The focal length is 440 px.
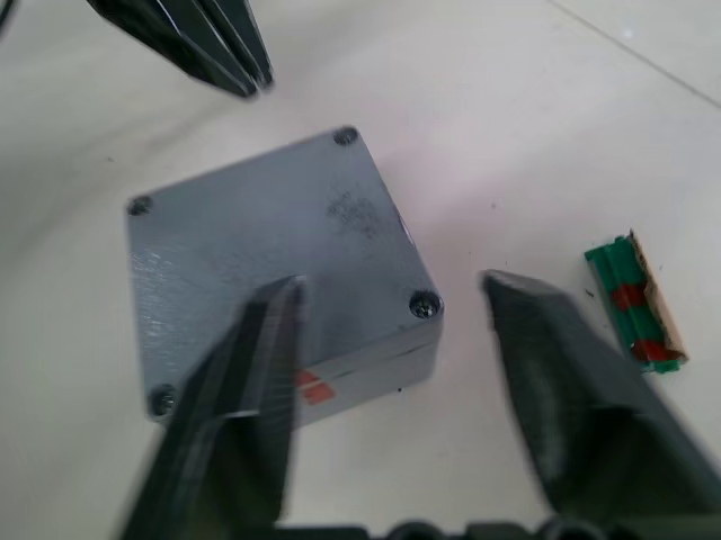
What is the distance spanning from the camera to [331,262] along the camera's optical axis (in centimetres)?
11.9

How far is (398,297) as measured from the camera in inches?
4.42

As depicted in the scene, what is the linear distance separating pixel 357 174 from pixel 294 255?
32 mm

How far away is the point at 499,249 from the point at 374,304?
3.26 inches

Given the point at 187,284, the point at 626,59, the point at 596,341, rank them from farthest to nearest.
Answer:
the point at 626,59 > the point at 187,284 > the point at 596,341

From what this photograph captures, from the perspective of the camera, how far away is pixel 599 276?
0.540 ft

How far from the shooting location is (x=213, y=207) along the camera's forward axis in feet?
0.432

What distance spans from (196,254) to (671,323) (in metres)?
0.156

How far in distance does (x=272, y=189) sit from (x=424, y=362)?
0.070 m

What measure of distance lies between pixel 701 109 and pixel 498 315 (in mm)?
189

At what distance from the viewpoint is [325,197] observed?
13.0cm

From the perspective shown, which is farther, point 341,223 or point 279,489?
point 341,223

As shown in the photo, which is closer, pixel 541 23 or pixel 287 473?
pixel 287 473

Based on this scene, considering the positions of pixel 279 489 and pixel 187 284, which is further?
pixel 187 284

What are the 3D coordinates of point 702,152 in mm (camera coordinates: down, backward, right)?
(-50, -191, 150)

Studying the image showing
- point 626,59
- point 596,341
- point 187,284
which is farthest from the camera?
point 626,59

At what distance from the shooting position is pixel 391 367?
0.132 meters

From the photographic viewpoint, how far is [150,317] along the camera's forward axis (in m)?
0.117

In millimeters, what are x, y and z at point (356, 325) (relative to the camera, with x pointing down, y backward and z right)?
(15, -110, -1)

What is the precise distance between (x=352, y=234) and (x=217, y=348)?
6.1 cm

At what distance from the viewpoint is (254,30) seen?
11.6 cm

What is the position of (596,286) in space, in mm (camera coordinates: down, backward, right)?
(7, -165, 89)

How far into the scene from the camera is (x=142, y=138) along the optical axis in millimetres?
232
